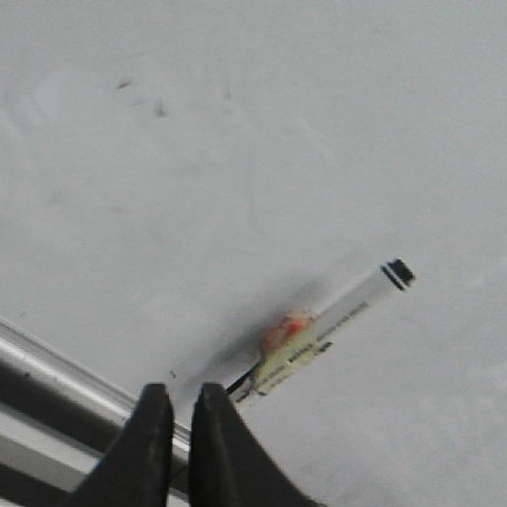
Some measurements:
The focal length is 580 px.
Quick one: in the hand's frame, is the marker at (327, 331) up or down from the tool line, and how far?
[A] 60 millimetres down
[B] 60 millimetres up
[A]
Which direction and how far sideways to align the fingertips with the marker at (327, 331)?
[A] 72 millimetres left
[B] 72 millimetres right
[B]
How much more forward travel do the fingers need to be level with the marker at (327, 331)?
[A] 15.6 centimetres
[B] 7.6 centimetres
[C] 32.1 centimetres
[A]
